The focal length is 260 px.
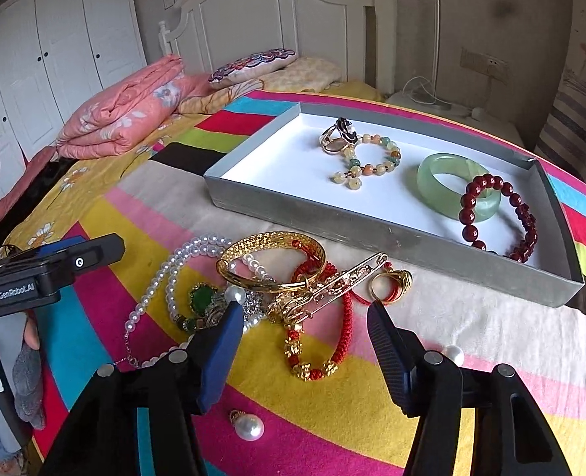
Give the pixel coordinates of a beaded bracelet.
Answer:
(370, 163)

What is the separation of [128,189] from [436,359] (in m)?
0.331

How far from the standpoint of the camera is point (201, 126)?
14.14 inches

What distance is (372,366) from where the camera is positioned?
11.5cm

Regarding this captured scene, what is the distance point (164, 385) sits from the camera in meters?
0.061

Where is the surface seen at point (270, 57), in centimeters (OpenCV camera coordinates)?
(-9.3, -68.4, 80.9)

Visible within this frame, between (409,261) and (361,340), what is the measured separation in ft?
0.197

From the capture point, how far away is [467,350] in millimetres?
109

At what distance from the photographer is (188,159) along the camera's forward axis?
28.7cm

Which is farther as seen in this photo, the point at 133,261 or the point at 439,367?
the point at 133,261

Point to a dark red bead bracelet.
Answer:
(509, 222)

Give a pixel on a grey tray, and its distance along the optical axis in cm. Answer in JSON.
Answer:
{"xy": [387, 241], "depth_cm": 14.7}

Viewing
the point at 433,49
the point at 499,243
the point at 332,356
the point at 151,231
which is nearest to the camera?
the point at 332,356

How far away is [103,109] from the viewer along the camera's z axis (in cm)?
69.7

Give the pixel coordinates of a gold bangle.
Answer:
(272, 266)

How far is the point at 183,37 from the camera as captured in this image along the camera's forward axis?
1189 millimetres

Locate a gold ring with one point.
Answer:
(389, 287)

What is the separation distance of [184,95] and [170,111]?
4.27 inches

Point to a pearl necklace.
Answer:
(169,285)

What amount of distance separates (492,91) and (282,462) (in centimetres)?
116.0

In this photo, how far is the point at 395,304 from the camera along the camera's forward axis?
0.137 m

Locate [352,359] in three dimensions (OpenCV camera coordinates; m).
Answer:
(0.030, 0.062, 0.120)

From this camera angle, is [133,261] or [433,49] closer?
[133,261]
